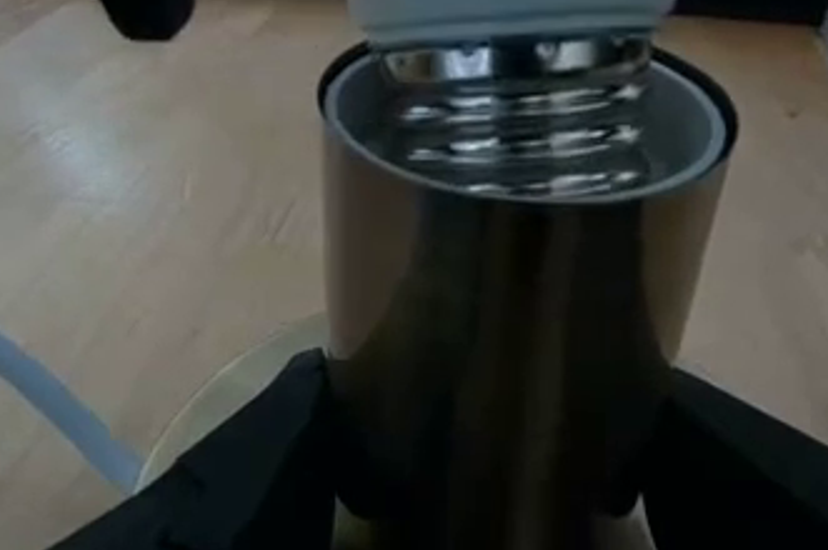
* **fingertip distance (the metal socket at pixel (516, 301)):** 0.04 metres
